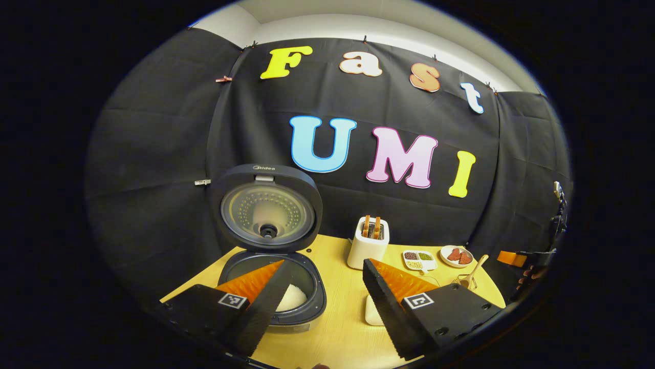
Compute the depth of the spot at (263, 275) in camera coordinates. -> 4.3 inches
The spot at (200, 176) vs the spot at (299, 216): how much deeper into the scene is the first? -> 15.4 inches
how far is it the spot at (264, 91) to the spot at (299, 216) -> 34.2 inches
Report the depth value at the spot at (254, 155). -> 31.5 inches
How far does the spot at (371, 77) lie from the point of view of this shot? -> 25.4 inches
